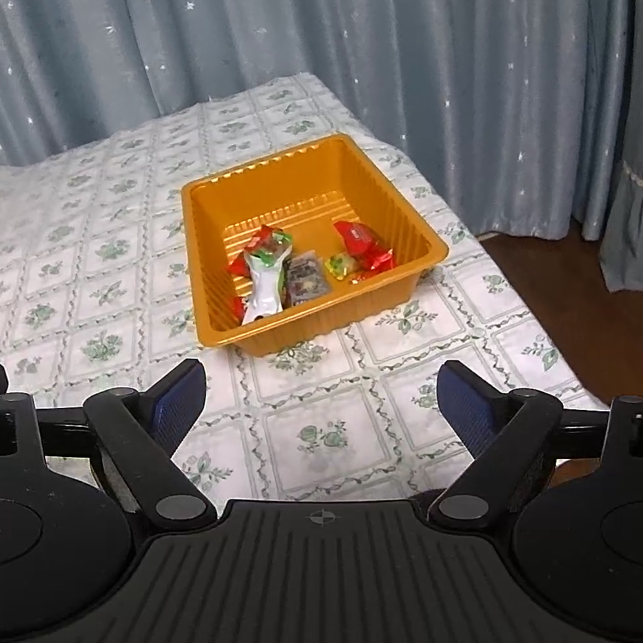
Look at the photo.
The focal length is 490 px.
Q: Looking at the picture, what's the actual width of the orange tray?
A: 8.4 inches
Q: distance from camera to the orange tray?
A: 23.6 inches
